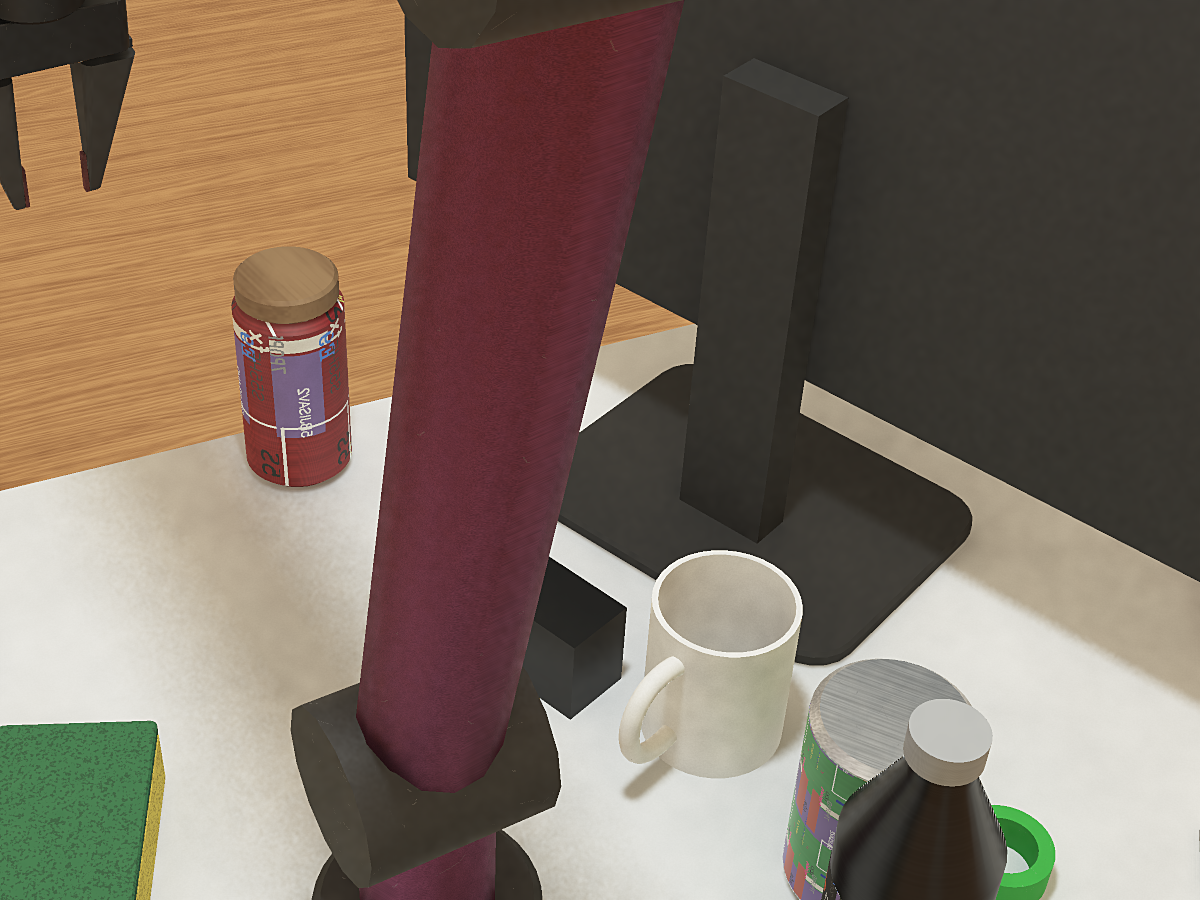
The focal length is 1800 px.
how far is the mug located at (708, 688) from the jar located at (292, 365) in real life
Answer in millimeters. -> 297 mm
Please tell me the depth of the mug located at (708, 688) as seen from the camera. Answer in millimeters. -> 846 mm
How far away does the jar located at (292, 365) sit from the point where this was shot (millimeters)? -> 973 mm
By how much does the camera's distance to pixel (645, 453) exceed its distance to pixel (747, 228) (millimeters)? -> 166 mm
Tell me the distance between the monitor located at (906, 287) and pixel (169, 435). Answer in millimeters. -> 1338 mm
